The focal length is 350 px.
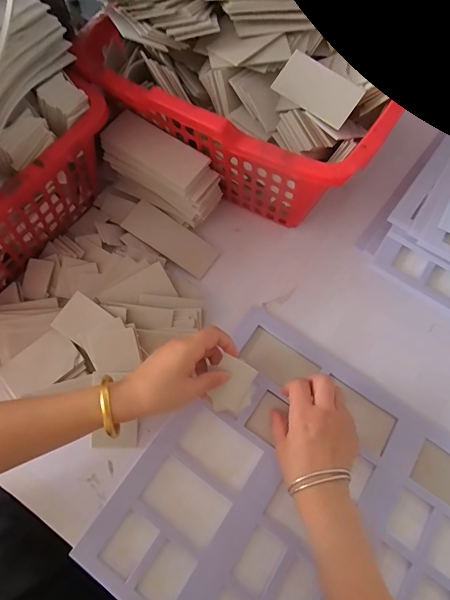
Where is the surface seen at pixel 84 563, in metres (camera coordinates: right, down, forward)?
(-0.145, 0.272, 0.365)

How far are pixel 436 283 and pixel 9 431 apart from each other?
513 mm

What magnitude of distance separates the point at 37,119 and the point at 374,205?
1.580ft

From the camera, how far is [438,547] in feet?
1.301

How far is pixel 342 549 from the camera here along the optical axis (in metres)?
0.326

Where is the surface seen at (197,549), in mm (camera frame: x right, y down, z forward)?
(-29, 265, 374)

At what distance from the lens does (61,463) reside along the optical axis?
40.6cm

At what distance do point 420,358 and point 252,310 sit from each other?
0.768 feet

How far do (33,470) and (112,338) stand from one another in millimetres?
169

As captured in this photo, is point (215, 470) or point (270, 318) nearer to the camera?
point (215, 470)

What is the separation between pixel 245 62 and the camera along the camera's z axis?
16.79 inches

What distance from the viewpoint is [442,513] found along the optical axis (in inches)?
15.98

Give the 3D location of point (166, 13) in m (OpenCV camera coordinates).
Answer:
(-0.069, -0.334, 0.412)

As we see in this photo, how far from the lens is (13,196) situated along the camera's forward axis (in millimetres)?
355

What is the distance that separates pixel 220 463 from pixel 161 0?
1.778 feet

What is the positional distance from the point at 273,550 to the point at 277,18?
2.022 feet

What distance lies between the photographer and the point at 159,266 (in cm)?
46.3

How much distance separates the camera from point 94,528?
0.378m

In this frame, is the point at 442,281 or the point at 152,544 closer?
the point at 152,544

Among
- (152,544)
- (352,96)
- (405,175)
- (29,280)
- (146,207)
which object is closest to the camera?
(152,544)

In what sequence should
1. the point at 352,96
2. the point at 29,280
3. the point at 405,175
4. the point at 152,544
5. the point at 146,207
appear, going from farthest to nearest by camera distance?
1. the point at 405,175
2. the point at 146,207
3. the point at 29,280
4. the point at 352,96
5. the point at 152,544

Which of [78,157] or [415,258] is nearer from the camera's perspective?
[78,157]

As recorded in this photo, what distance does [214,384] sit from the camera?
15.26 inches
